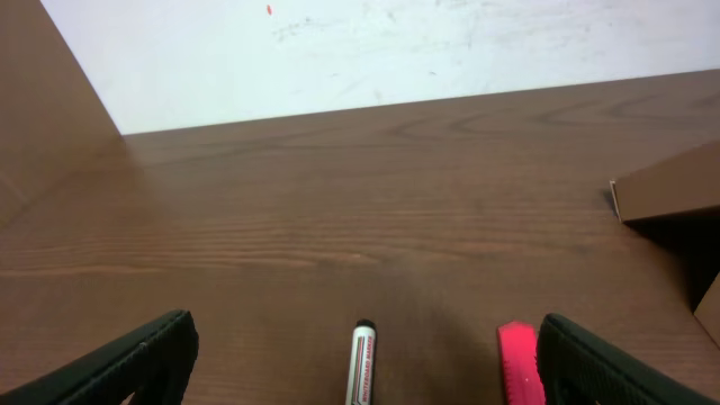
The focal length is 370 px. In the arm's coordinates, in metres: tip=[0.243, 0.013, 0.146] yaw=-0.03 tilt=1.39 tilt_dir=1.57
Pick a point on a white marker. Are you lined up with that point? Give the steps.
White marker: pixel (363, 388)
Going straight down, the gripper lands: below the image
Gap right in the image ~ -0.020 m
Gap up in the image ~ 0.058 m
Image right, in the arm's axes = (cos(yaw), sin(yaw)) = (cos(-0.03), sin(-0.03)) = (1.000, -0.030)
Image up, in the arm's axes = (-sin(yaw), cos(yaw)) = (0.030, 1.000)
Move = gap right * image right + gap up * image up = -0.020 * (1.000, -0.030) + 0.058 * (0.030, 1.000) = (-0.018, 0.059) m
New position = tip + move = (0.243, 0.013) + (-0.018, 0.059) = (0.225, 0.072) m
Distance to move = sqrt((-0.018)**2 + 0.059**2) = 0.062 m
Lined up (within 0.02 m)? 0.062 >= 0.02, so no
